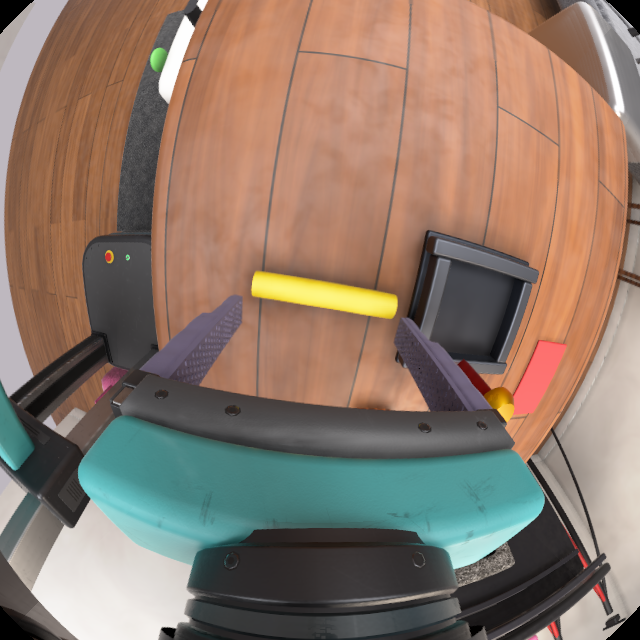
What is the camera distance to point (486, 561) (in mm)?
508

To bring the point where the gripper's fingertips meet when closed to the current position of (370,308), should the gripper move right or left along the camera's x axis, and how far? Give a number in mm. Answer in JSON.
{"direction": "right", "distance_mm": 41}

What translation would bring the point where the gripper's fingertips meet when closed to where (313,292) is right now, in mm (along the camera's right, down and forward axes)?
(-6, -22, -4)

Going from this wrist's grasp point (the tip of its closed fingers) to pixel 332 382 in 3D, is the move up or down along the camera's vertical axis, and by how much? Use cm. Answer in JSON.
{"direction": "down", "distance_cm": 6.4}

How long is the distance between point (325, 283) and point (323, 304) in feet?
0.056

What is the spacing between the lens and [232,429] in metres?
0.062

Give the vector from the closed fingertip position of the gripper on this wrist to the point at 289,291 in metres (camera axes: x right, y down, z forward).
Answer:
(-0.025, -0.023, -0.005)

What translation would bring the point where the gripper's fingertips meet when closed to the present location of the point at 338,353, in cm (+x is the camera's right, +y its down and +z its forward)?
(1.7, 3.2, 4.0)

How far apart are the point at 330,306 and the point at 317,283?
0.021 meters

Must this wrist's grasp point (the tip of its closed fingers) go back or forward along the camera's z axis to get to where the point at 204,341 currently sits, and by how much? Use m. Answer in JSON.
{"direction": "back", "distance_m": 0.079}

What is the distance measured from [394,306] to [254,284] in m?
0.116

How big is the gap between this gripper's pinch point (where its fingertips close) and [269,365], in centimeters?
8.2

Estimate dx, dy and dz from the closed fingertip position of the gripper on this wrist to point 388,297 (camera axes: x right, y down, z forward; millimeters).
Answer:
(57, -19, 2)

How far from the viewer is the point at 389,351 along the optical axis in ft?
0.814

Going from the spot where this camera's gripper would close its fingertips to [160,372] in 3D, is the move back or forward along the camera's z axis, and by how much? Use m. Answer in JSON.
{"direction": "back", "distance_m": 0.116}

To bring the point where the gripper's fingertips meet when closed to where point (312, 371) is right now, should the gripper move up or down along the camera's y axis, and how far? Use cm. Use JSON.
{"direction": "down", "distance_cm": 5.2}

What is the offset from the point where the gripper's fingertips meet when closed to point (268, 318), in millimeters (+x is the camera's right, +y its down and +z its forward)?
(-48, -1, 27)

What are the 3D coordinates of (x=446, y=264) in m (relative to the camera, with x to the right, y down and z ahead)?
(0.103, -0.045, 0.190)

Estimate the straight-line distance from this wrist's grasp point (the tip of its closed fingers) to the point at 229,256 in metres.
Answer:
0.098

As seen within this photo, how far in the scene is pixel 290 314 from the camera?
23.4 cm
